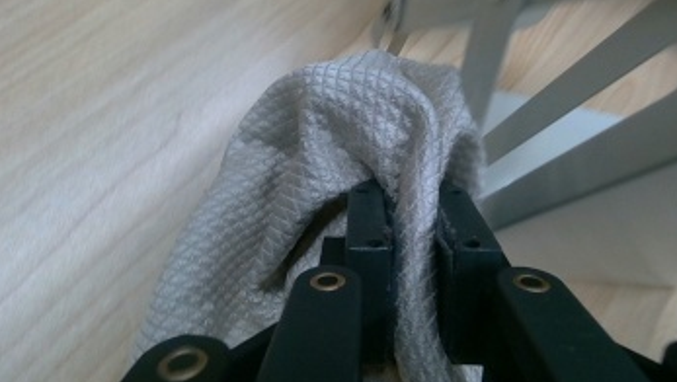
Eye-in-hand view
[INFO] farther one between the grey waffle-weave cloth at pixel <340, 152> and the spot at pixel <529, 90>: spot at pixel <529, 90>
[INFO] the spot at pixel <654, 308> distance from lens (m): 0.182
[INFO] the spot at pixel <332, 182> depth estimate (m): 0.100
